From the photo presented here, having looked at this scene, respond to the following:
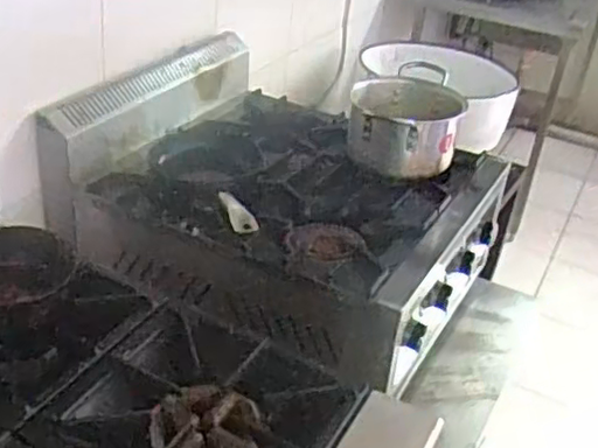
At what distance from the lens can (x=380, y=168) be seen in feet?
4.695

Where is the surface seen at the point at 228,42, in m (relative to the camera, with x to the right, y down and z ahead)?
(-0.158, -0.407, 1.712)

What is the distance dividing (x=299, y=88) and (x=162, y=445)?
155.7 centimetres

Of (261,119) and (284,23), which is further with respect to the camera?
(284,23)

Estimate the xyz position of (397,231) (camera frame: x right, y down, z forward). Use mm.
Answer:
(166, 13, 1296)

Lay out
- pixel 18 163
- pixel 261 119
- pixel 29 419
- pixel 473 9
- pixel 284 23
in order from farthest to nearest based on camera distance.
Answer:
pixel 473 9 > pixel 284 23 > pixel 261 119 > pixel 18 163 > pixel 29 419

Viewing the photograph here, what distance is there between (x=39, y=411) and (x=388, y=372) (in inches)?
21.10

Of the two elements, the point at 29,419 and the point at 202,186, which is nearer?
the point at 29,419

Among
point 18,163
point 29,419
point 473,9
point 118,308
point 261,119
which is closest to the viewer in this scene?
point 29,419

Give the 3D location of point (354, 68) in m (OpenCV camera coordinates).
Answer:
(0.175, -0.492, 2.427)

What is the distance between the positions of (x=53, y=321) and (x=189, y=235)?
0.345m

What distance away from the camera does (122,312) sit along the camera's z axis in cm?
99.5

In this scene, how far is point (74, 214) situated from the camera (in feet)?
4.504

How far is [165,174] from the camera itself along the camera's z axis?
1.334 m

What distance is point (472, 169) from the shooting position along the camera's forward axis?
5.116 ft

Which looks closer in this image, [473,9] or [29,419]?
[29,419]

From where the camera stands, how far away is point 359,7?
96.42 inches

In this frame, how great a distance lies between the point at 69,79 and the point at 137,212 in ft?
0.978

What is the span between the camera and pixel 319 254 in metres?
1.244

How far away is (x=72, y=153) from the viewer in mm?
1328

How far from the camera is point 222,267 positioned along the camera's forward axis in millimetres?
1279

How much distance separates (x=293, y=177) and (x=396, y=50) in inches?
45.97

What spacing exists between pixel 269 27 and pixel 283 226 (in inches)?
34.11
